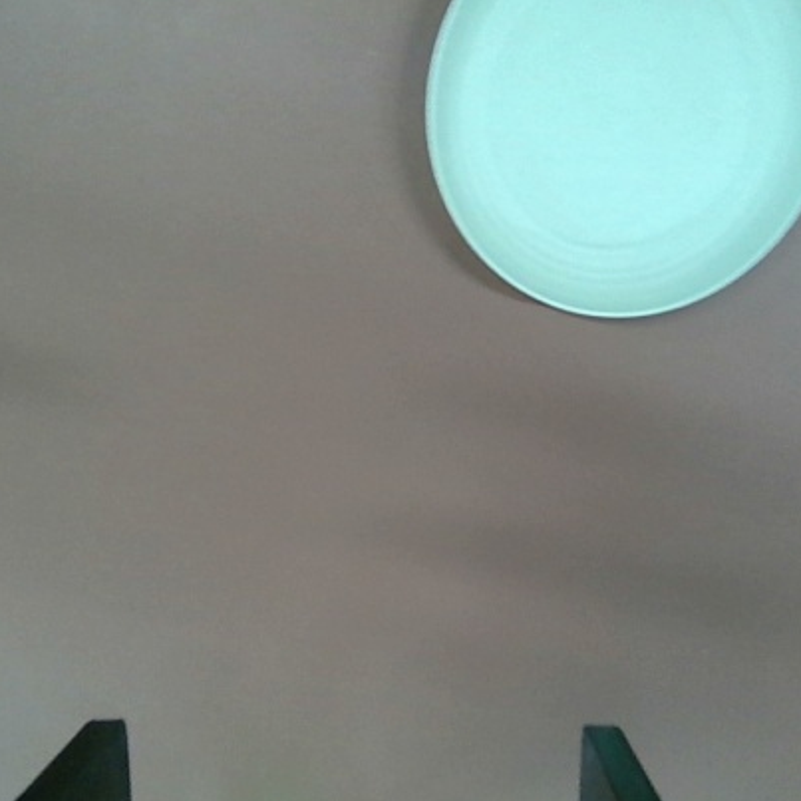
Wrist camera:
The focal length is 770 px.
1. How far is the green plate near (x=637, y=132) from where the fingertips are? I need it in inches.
15.7 in from the fingertips.
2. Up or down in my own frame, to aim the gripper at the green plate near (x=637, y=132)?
The gripper should go up.
